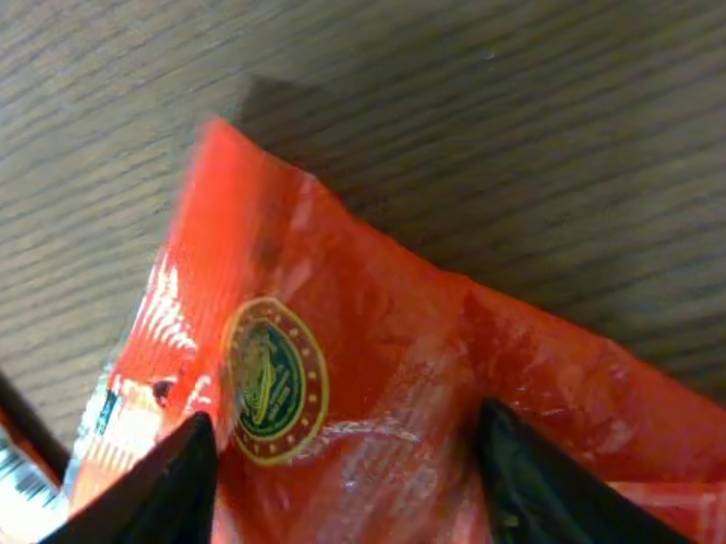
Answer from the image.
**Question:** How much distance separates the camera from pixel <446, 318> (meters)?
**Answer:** 0.093 m.

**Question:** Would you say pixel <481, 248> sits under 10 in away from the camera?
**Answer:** Yep.

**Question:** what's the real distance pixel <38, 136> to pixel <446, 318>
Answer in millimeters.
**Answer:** 106 mm.

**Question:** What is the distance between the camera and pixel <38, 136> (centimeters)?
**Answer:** 11.4 cm.

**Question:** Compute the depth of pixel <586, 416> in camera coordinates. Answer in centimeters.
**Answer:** 9.3 cm.

